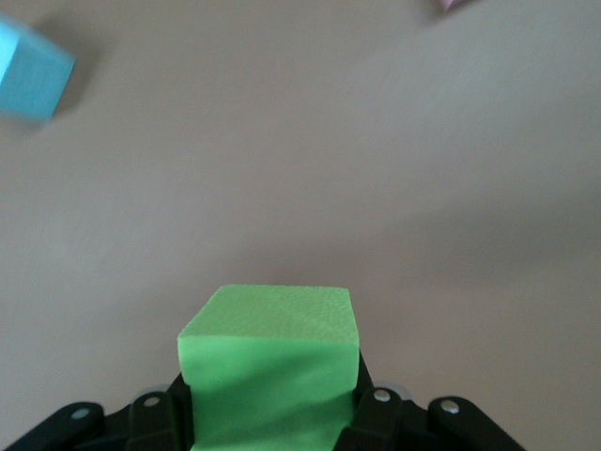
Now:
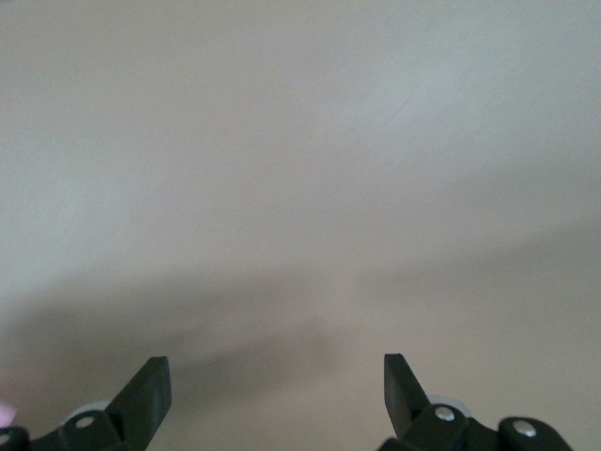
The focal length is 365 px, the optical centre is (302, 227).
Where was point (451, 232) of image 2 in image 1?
[448, 299]
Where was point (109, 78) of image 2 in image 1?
[119, 188]
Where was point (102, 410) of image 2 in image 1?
on the gripper
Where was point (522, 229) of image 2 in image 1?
[524, 291]
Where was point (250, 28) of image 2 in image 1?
[233, 128]
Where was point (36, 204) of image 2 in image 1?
[76, 299]
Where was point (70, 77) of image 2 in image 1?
[89, 191]
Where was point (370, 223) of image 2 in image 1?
[366, 296]
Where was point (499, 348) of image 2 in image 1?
[511, 407]
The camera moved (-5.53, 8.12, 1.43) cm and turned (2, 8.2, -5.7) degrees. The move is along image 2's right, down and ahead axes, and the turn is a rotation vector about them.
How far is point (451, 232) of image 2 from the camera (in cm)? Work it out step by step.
In image 1: (448, 299)
Lens distortion: small
With the camera's turn undone = (448, 299) rotated by (-2, -8.2, 5.7) degrees = (383, 320)
Shift in y = 320 - 232 = 88 px
Pixels from centre = 320 - 227 = 93 px
Depth = (focal length * move down - pixels from centre * move ahead) / shift = (365 * 8.12 - 93 * 1.43) / 88 = (2963.8 - 132.99) / 88 = 2830.81 / 88 = 32.2 cm
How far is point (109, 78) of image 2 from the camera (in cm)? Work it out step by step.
In image 1: (119, 188)
Lens distortion: small
With the camera's turn undone = (119, 188) rotated by (-2, -8.2, 5.7) degrees = (54, 176)
Shift in y = 176 - 78 = 98 px
Pixels from centre = 176 - 227 = -51 px
Depth = (focal length * move down - pixels from centre * move ahead) / shift = (365 * 8.12 - (-51) * 1.43) / 98 = (2963.8 - (-72.93)) / 98 = 3036.73 / 98 = 31.0 cm
